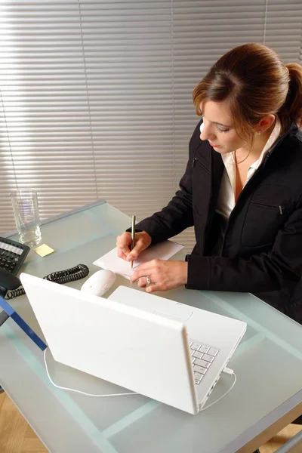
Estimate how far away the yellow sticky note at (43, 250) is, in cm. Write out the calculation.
Opposite edges: (33, 250), (54, 250)
Physical size ≈ 6.6 cm
Size in the image = 54 - 33 = 21 px
Focal length ≈ 460 px
Distance from the camera = focal length × physical size / size in the image = 460 × 6.6 / 21 = 144.6 cm
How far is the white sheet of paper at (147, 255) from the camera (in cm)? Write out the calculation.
Opposite edges: (93, 262), (178, 251)
Physical size ≈ 26.0 cm
Size in the image = √((178 - 93)² + (262 - 251)²) = 86 px
Distance from the camera = focal length × physical size / size in the image = 460 × 26.0 / 86 = 139.1 cm
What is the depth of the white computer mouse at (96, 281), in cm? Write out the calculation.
Opposite edges: (111, 271), (89, 293)
Physical size ≈ 8.5 cm
Size in the image = √((111 - 89)² + (293 - 271)²) = 31 px
Distance from the camera = focal length × physical size / size in the image = 460 × 8.5 / 31 = 126.1 cm
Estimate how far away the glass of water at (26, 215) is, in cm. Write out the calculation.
Opposite edges: (24, 189), (30, 247)
Physical size ≈ 19.6 cm
Size in the image = √((30 - 24)² + (247 - 189)²) = 58 px
Distance from the camera = focal length × physical size / size in the image = 460 × 19.6 / 58 = 155.4 cm
